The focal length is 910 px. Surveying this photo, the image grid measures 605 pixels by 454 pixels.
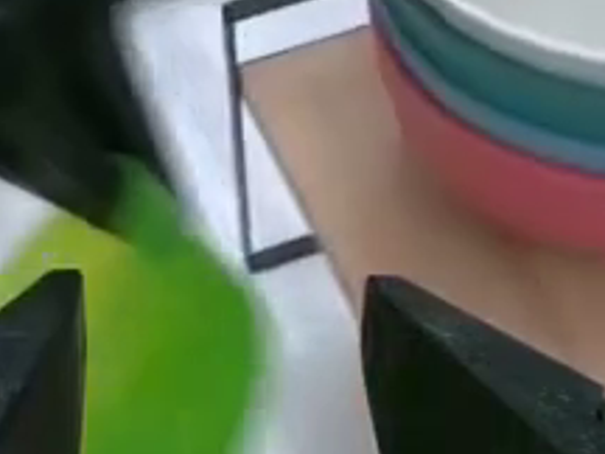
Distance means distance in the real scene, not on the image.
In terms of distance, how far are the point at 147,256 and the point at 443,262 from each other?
0.14 meters

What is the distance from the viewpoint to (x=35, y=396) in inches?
3.04

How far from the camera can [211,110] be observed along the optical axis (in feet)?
1.87

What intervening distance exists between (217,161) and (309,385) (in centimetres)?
15.2

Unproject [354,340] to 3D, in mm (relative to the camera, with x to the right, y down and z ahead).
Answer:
(24, 58, 486)

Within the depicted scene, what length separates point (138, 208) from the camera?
216mm

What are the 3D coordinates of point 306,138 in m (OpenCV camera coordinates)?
(0.000, -0.035, 0.362)

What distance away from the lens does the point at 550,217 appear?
0.28 meters

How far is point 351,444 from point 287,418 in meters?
0.03

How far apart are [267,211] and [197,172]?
5.2cm

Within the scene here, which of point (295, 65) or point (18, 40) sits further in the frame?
point (295, 65)

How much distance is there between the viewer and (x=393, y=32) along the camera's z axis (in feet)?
0.84

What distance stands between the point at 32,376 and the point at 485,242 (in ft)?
0.90

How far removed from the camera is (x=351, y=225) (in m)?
0.34

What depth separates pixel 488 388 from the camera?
0.260ft

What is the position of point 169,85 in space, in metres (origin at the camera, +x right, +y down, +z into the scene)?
(-0.088, -0.093, 0.584)

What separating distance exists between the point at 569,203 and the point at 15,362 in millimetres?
213

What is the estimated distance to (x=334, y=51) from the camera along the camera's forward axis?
15.15 inches

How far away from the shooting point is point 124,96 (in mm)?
212
